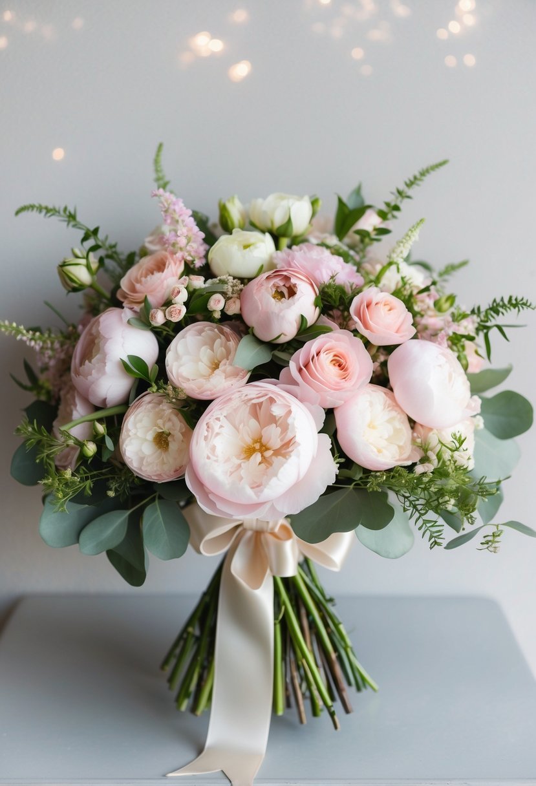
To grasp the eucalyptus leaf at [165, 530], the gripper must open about 33 mm.
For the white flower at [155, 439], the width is 51 mm.
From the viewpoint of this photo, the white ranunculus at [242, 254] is 674 mm away.
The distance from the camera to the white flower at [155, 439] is 642 mm.
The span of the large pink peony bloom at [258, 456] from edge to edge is 93 mm.
